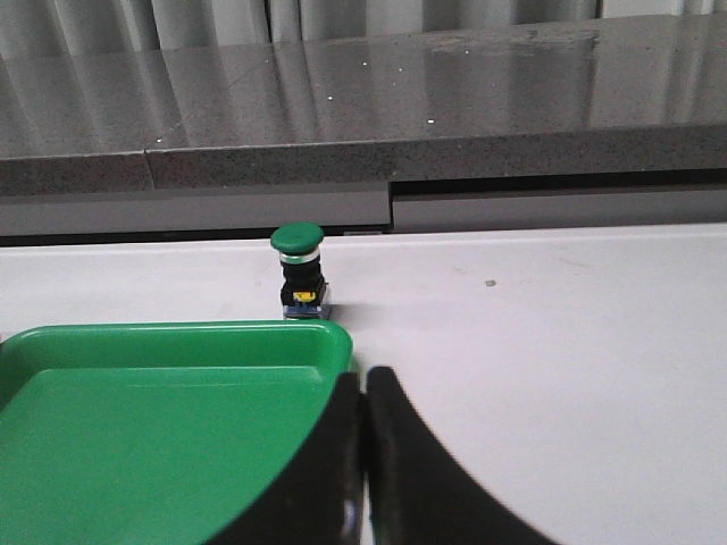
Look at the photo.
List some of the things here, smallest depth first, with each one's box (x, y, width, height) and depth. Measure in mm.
green tray: [0, 320, 351, 225], 349 mm
black bottle with green cap: [270, 223, 61, 96], 406 mm

